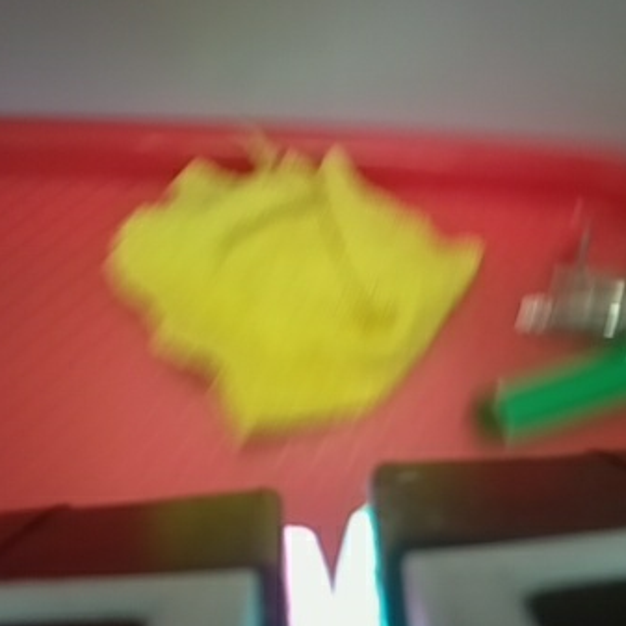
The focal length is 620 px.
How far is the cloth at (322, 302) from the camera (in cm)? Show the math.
Real size ≈ 12.4 cm
Endpoints: (187, 167), (400, 380)
Size in pixels = sqrt((400 - 187)^2 + (380 - 167)^2) = 301 px
Distance = focal length * real size / size in pixels = 620 * 12.4 / 301 = 25.5 cm
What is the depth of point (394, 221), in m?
0.252
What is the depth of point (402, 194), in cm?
26.0
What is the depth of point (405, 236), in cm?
25.0
